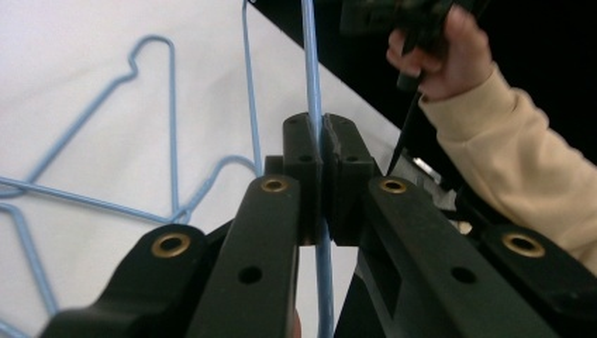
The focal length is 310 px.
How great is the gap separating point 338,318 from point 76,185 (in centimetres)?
24.0

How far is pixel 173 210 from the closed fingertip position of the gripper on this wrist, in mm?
181

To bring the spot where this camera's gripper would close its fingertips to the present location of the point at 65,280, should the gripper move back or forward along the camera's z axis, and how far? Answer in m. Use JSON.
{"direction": "forward", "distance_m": 0.084}

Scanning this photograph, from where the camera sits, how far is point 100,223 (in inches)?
8.56

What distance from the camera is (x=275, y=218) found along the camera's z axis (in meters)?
0.068

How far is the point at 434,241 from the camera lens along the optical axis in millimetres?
61

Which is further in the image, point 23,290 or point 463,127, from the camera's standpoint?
point 463,127

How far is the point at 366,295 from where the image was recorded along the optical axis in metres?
0.304

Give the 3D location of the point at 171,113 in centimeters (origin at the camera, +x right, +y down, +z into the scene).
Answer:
(-12.3, -5.4, 29.4)

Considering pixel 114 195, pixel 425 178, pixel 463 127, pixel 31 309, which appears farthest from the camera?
pixel 425 178

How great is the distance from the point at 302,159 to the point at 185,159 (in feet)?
0.696

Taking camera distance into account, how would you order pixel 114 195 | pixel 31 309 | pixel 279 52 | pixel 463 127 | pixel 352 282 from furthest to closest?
pixel 279 52
pixel 463 127
pixel 352 282
pixel 114 195
pixel 31 309

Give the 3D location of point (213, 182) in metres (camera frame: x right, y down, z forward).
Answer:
(-0.078, 0.012, 0.280)

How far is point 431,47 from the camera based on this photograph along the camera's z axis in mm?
285

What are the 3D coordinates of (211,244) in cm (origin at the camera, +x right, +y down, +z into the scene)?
(-2.0, 1.7, 6.9)

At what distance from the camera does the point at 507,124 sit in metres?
0.313

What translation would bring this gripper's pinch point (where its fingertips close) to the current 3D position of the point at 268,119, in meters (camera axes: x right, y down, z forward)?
(-0.040, -0.054, 0.251)

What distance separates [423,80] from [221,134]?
0.714 feet

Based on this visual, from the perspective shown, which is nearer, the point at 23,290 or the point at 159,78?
the point at 23,290

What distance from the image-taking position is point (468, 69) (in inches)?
11.23

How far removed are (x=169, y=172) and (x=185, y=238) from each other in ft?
0.714

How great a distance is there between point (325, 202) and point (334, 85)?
39.3 cm

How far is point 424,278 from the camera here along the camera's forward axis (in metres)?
0.053

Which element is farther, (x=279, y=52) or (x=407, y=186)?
(x=279, y=52)

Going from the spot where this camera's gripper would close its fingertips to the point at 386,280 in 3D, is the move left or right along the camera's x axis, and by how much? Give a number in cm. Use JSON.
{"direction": "right", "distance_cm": 1.7}

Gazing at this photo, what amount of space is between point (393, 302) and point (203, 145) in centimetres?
25.7

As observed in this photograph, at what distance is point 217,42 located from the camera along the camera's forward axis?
0.382 metres
